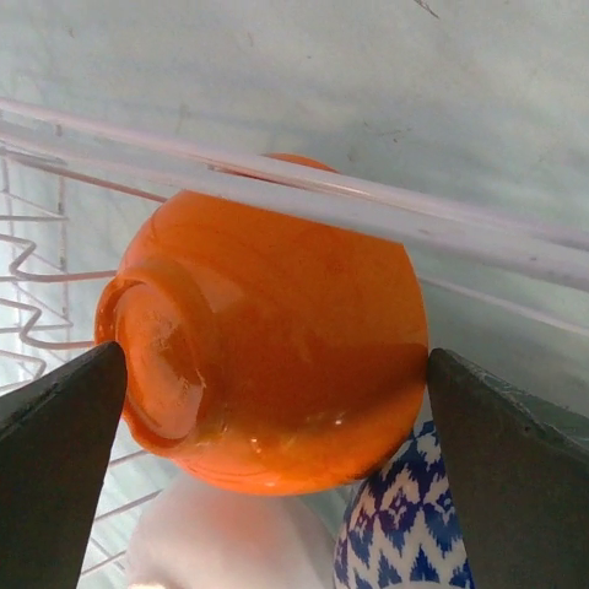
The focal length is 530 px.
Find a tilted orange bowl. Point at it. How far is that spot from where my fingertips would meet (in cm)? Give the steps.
Where the fingertips would meet: pixel (273, 359), depth ≈ 14.9 cm
Tilted orange bowl: pixel (284, 307), depth ≈ 12.8 cm
Forward = object depth - fingertip depth = 12.8 - 14.9 = -2.1 cm
Right of the fingertips ≈ 0.3 cm
Down from the fingertips ≈ -1.5 cm
Total distance = √(forward² + right² + down²) = √((-2.1)² + 0.3² + (-1.5)²) = 2.6 cm
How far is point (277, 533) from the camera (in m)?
0.211
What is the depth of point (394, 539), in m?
0.145
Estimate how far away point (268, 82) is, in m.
0.203
